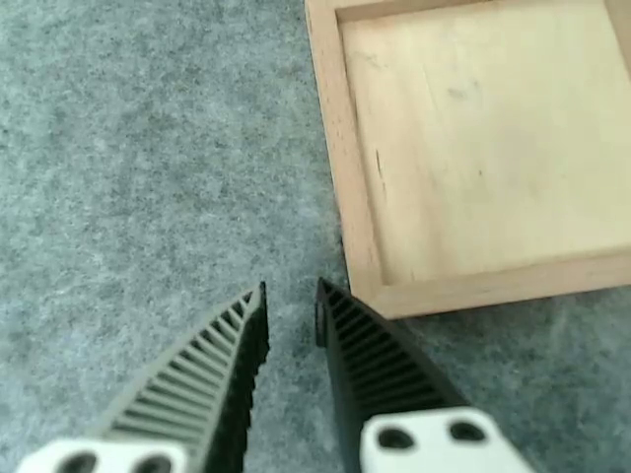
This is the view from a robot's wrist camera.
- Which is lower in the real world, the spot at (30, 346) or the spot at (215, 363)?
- the spot at (30, 346)
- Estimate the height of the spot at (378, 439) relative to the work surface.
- 7.6 cm
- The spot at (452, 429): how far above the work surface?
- 7.3 cm
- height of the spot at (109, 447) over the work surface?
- 8.0 cm
